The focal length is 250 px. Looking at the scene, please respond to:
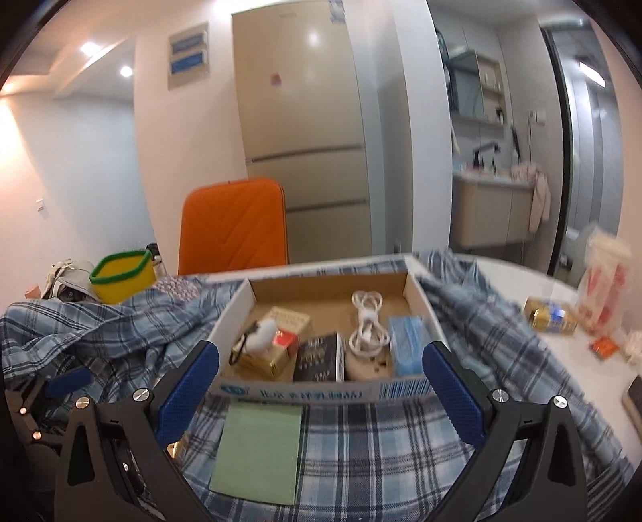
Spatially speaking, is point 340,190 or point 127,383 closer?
point 127,383

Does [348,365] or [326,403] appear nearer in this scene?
[326,403]

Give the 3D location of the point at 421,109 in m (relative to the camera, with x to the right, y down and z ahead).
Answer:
(0.493, -0.786, 0.941)

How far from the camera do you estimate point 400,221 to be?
1378mm

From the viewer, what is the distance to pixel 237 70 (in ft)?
2.47

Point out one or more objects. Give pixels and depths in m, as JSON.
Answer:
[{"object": "black pack", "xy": [319, 357], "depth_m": 0.227}, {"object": "cardboard box", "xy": [236, 392], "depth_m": 0.207}, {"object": "blue pack", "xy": [407, 344], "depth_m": 0.205}]

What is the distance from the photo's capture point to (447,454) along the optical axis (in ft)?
0.46

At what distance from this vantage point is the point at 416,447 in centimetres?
15.3

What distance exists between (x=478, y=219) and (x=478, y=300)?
47.96 inches

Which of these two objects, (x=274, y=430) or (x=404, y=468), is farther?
(x=274, y=430)

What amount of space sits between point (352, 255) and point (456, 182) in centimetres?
76.6

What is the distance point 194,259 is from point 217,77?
4.410 ft

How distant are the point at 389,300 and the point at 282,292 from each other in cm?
15.7

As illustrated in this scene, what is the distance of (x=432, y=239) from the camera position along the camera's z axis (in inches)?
48.94

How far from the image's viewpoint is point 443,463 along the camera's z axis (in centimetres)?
13.3

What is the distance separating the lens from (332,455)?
0.16 m

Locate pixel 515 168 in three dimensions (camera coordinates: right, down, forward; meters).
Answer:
(1.370, -0.726, 1.221)

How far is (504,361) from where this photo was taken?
0.19 metres
